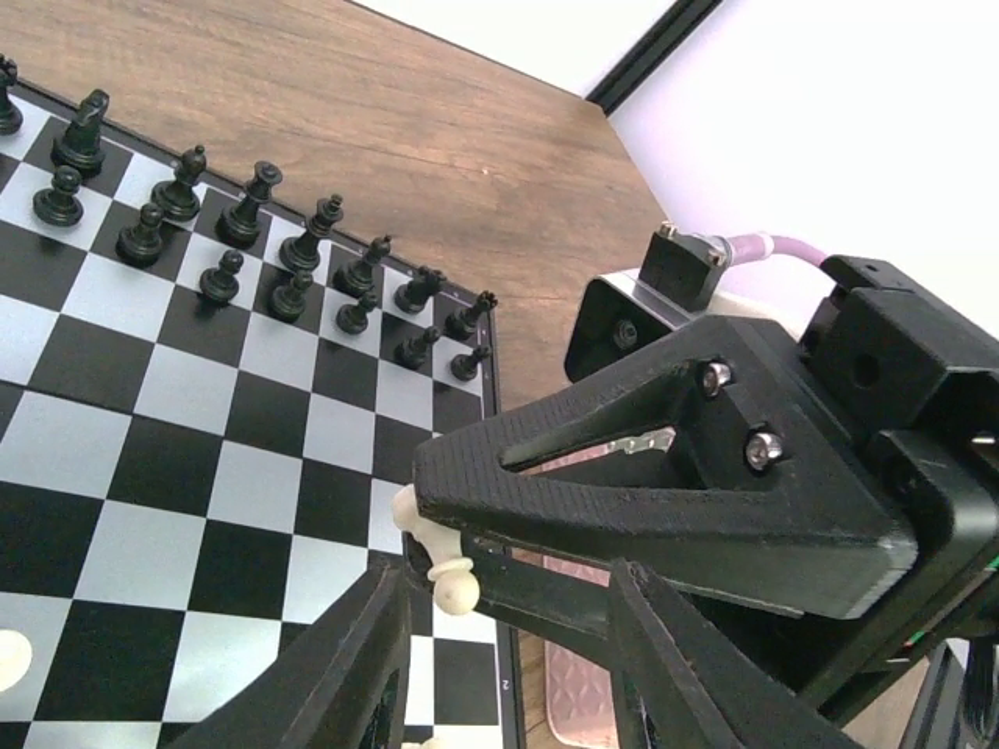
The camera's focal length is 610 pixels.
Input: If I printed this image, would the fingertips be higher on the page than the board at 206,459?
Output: No.
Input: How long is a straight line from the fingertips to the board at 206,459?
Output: Approximately 17.0cm.
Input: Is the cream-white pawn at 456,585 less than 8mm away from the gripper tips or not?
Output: No.
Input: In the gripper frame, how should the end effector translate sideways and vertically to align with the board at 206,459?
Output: 11.1cm left, 4.9cm down.
